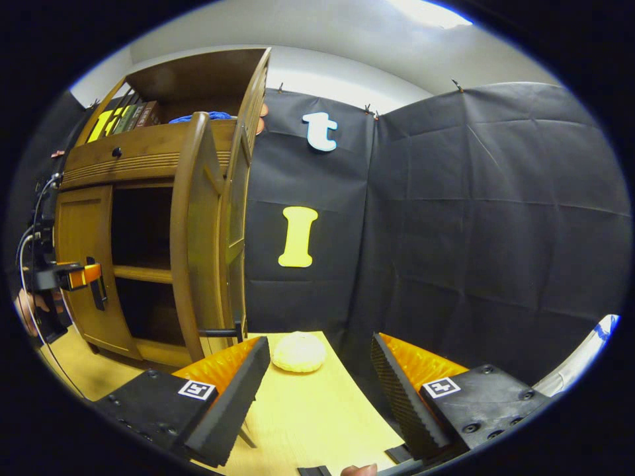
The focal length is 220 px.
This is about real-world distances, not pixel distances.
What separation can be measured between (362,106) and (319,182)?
708mm

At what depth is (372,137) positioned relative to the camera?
110.1 cm

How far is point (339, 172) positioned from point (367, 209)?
0.885 feet

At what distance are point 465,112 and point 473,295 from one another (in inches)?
31.42

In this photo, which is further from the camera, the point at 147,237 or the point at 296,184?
the point at 296,184

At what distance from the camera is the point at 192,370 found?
0.077 m

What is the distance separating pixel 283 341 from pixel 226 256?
398 mm

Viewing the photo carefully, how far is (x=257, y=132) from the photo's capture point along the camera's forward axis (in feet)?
2.882

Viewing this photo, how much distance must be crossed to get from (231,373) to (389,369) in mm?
86

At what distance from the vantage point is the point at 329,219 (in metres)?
1.037

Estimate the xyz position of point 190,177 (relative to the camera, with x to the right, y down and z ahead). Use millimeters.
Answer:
(-82, -45, 114)

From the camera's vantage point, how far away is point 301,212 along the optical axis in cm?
98.5

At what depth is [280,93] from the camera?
0.920 m

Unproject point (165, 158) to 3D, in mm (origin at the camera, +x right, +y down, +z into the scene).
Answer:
(-299, -178, 310)

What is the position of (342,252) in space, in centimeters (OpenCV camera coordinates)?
(12.7, 8.2, 107.6)

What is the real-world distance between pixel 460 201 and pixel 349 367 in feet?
3.753

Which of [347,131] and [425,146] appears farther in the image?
[347,131]

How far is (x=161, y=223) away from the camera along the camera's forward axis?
0.667 metres

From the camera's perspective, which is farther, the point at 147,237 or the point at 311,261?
the point at 311,261

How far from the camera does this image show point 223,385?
7.1 centimetres

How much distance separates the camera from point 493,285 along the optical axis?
48.3cm
